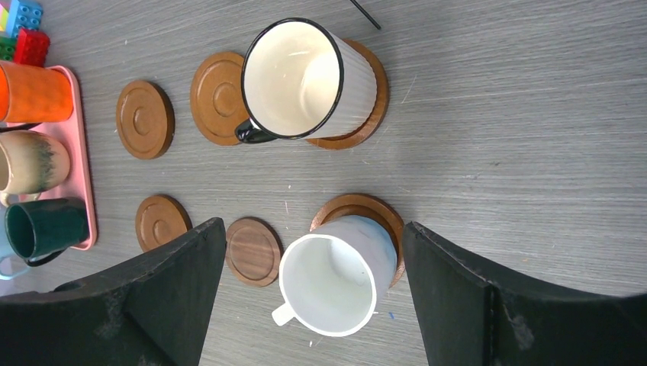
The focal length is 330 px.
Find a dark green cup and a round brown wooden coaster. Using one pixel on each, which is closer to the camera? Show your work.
Dark green cup: at (46, 223), depth ~ 50.1 cm
Round brown wooden coaster: at (252, 257), depth ~ 41.5 cm
Comparison: 41.5 < 50.1
Closer: round brown wooden coaster
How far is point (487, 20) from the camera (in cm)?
27.5
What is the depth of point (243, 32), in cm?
38.0
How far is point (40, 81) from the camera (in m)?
0.487
